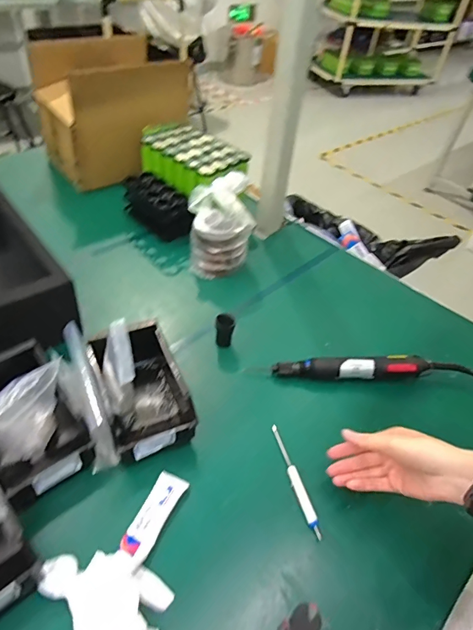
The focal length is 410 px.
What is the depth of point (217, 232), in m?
0.73
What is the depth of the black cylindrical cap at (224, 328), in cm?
66.5
